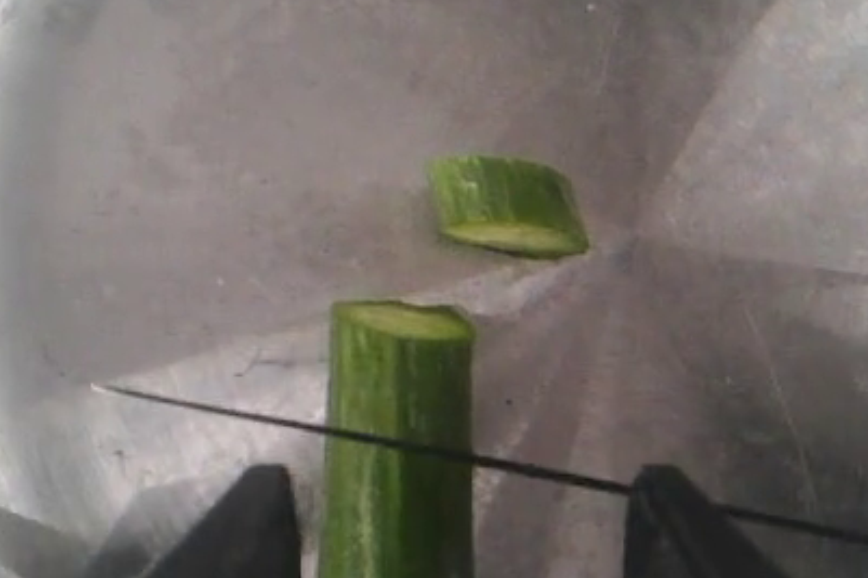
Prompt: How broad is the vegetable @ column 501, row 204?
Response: 25 mm.

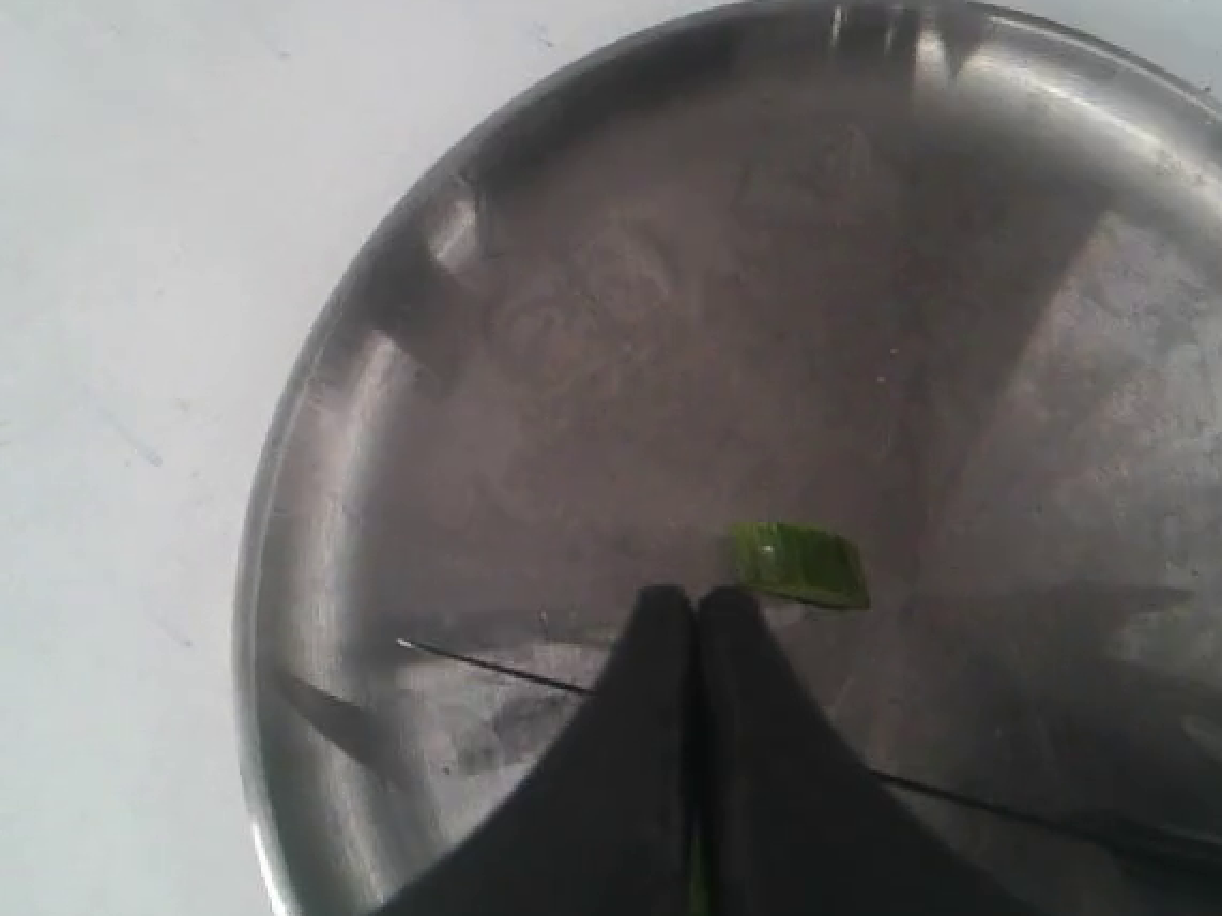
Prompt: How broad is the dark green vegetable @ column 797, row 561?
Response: 14 mm.

